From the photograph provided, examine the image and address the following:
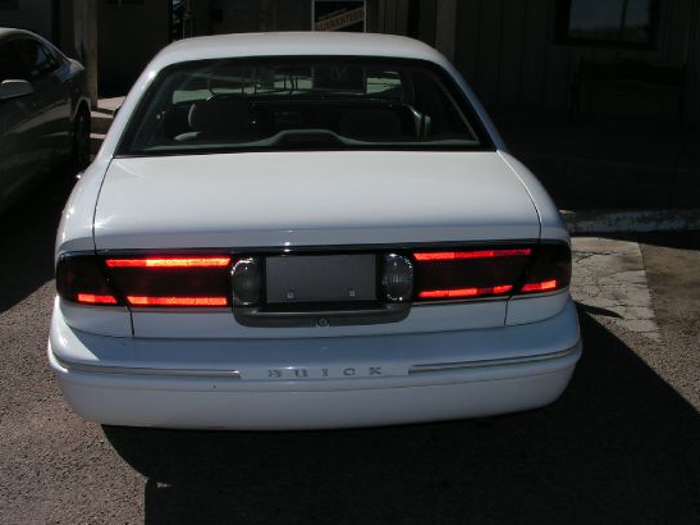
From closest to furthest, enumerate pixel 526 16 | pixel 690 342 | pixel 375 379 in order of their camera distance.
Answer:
pixel 375 379 < pixel 690 342 < pixel 526 16

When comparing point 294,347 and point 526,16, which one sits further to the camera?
point 526,16

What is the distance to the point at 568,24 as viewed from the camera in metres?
11.9

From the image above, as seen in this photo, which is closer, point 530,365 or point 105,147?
point 530,365

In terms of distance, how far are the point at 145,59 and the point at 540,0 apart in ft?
23.8

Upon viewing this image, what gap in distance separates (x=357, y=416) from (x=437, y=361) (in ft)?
0.99

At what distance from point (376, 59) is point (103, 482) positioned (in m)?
2.06

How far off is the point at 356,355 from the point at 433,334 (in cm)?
27

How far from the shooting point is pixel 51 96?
781 cm

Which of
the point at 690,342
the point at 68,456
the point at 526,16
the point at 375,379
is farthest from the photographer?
the point at 526,16

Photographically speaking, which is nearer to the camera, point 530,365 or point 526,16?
point 530,365

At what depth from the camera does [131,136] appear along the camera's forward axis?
3848 mm

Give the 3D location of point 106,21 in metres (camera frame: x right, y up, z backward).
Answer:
(-3.98, 3.95, -15.60)

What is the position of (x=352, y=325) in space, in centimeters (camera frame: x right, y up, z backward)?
(1, -20, -300)

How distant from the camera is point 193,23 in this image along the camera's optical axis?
2019cm

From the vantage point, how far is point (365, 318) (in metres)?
3.01

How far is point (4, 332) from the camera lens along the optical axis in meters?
4.98

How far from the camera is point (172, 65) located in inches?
162

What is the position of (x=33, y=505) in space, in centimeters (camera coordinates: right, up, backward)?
(-110, -84, -332)

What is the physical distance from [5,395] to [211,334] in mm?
1677

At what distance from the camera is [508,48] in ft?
39.8

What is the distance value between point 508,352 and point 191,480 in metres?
1.31

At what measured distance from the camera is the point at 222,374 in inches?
114
